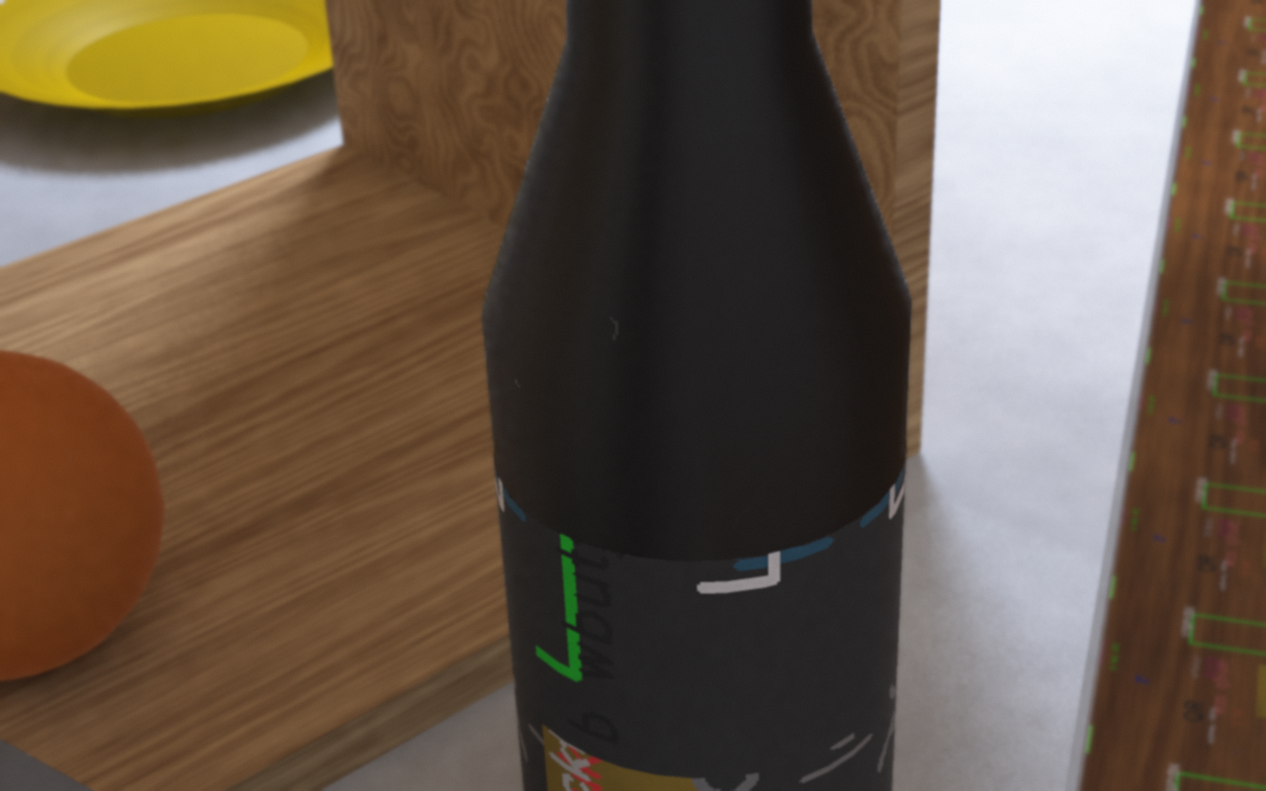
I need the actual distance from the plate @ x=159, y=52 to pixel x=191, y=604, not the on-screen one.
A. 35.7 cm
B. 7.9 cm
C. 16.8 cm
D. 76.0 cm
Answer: A
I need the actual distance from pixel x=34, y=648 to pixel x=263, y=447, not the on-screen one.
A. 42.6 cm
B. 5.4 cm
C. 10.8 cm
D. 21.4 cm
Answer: C
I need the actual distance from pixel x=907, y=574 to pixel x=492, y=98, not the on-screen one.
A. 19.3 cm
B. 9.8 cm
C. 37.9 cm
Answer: A
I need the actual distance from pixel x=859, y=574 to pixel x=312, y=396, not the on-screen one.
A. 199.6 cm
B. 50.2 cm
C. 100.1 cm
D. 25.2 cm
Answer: D
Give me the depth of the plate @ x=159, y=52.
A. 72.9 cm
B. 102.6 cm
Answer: A
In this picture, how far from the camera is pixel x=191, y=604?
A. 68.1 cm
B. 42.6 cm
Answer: B
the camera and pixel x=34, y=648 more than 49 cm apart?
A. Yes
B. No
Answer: B
